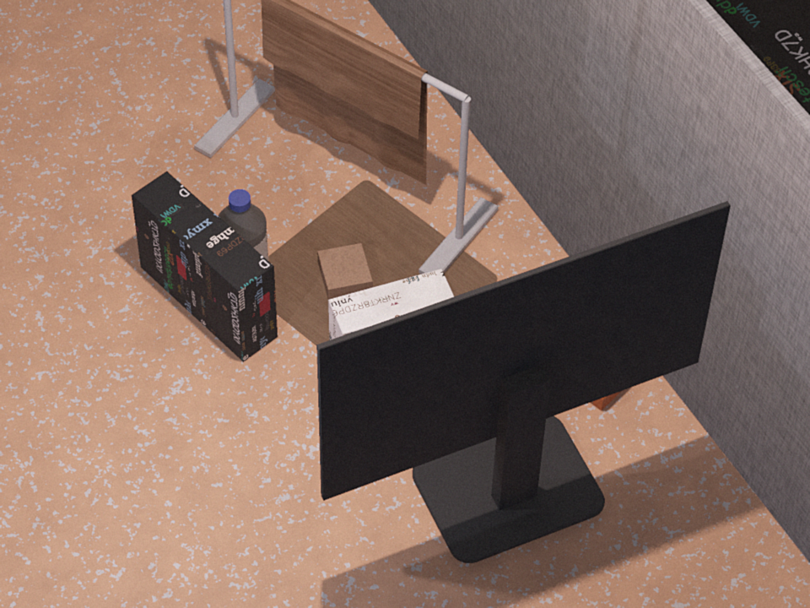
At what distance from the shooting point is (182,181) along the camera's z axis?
10.853 ft

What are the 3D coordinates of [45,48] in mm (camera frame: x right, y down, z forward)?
(-548, -388, 3459)

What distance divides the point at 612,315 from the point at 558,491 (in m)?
0.33

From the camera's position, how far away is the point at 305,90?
323.5 centimetres

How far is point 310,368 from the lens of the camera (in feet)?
10.22

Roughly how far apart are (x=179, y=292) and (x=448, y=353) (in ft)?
1.99

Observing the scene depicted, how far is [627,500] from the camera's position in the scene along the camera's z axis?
299.8cm

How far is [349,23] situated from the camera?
3.50m

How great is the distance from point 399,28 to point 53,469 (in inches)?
56.91

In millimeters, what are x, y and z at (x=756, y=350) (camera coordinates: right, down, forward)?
(528, 69, 3417)

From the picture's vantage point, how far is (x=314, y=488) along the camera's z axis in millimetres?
3002

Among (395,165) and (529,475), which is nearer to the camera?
(529,475)

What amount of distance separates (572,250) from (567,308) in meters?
1.18

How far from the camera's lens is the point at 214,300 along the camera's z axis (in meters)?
3.07

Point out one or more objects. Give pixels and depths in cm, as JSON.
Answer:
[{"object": "monitor", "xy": [514, 382], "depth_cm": 276.8}]

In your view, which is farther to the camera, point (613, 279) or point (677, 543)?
point (677, 543)

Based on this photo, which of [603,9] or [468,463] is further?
[603,9]

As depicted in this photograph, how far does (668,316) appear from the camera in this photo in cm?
282.7
